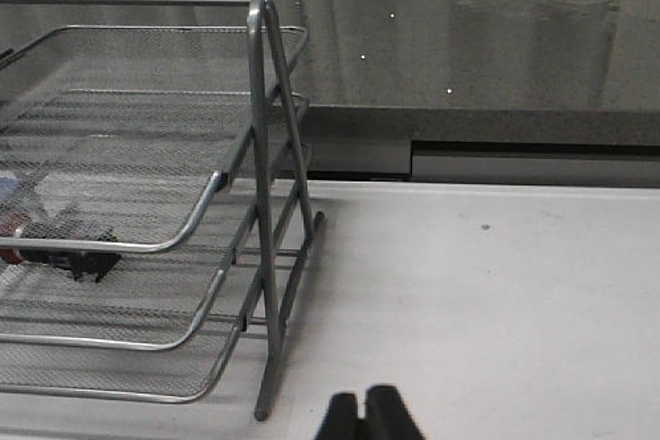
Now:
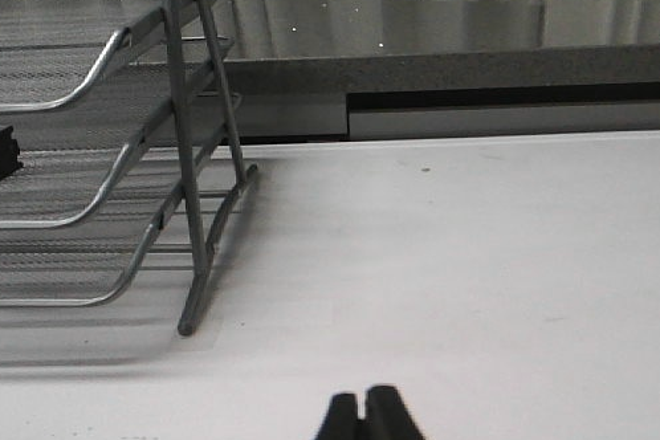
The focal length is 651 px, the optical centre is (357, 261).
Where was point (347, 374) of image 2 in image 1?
out of view
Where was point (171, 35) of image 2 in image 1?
[260, 151]
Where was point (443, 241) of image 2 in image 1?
[498, 323]
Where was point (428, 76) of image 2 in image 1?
[494, 128]
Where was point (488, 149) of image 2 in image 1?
[548, 203]
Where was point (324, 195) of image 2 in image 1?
[386, 253]
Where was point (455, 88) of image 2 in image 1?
[520, 141]
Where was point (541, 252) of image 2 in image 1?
[593, 346]
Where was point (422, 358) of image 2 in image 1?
out of view
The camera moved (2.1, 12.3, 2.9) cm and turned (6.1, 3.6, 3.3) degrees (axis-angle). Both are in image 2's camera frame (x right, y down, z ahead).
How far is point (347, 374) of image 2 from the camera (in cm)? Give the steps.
Same point in image 1: out of view, so can't triangulate
Estimated depth ~ 39.4 cm
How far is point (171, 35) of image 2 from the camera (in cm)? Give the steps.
Same point in image 1: (260, 151)
Lens distortion: small
Without the rotation = (260, 151) rotated by (-6.1, -3.6, -3.3) degrees = (215, 227)
Shift in y = 227 - 35 = 192 px
Pixels from centre = 227 - 261 = -34 px
Depth = (focal length * move down - pixels from centre * move ahead) / shift = (651 * 12.3 - (-34) * 2.9) / 192 = (8007.3 - (-98.6)) / 192 = 8105.9 / 192 = 42.2 cm
